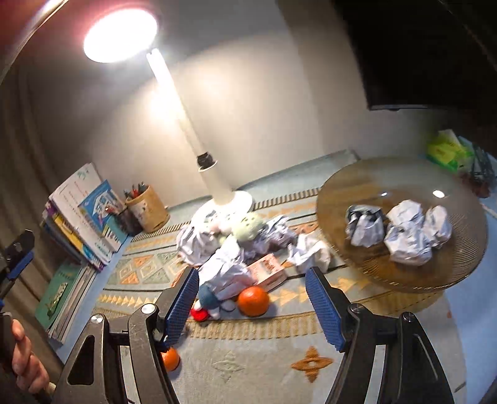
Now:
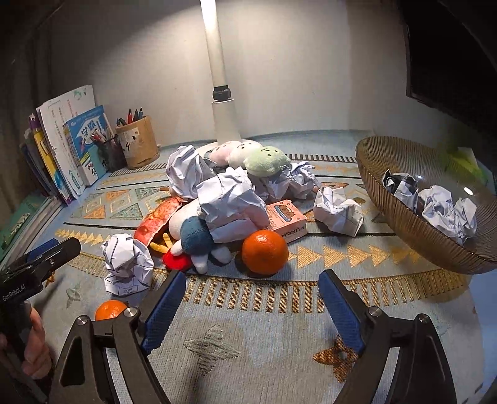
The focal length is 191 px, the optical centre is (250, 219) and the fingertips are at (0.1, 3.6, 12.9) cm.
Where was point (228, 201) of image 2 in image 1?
[221, 276]
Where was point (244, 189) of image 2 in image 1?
[229, 266]
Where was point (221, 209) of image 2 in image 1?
[217, 283]
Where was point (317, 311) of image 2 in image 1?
[293, 335]
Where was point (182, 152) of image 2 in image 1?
[185, 234]
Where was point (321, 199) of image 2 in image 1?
[290, 254]
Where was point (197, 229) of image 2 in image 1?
[207, 293]
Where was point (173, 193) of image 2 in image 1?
[187, 263]
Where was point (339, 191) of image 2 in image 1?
[312, 235]
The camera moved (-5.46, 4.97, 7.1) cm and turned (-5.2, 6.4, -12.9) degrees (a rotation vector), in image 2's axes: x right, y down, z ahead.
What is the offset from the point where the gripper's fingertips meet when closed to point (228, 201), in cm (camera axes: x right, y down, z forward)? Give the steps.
Match in image 1: (221, 276)
Lens distortion: small
Corrected for the turn = (221, 276) rotated by (5.2, -6.4, 12.9) degrees = (189, 249)
Parallax in y = 249 - 201 = 48 px
Pixels from centre = 249 - 219 = 30 px
Depth = (focal length * move down - pixels from centre * move ahead) / parallax = (191 * 4.97 - 30 * 7.1) / 48 = (949.27 - 213) / 48 = 736.27 / 48 = 15.3 cm
Right of the camera = (x - centre x) * depth / focal length = (228 - 250) * 15.3 / 191 = -1.8 cm
Down from the camera = (y - centre y) * depth / focal length = (201 - 219) * 15.3 / 191 = -1.4 cm
Offset = (right, down, depth) - fingertips = (-1.8, -1.4, 15.3) - (0.1, 3.6, 12.9) = (-1.9, -5.0, 2.4) cm
Would the fingertips close on that exact spot? no
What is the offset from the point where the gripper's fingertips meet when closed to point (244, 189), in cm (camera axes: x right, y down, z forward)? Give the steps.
Match in image 1: (229, 266)
Lens distortion: small
Corrected for the turn = (229, 266) rotated by (5.2, -6.4, 12.9) degrees = (200, 241)
Parallax in y = 241 - 189 = 52 px
Pixels from centre = 241 - 219 = 22 px
Depth = (focal length * move down - pixels from centre * move ahead) / parallax = (191 * 4.97 - 22 * 7.1) / 52 = (949.27 - 156.2) / 52 = 793.07 / 52 = 15.3 cm
Right of the camera = (x - centre x) * depth / focal length = (244 - 250) * 15.3 / 191 = -0.5 cm
Down from the camera = (y - centre y) * depth / focal length = (189 - 219) * 15.3 / 191 = -2.4 cm
Offset = (right, down, depth) - fingertips = (-0.5, -2.4, 15.3) - (0.1, 3.6, 12.9) = (-0.6, -6.0, 2.4) cm
Would the fingertips close on that exact spot? no
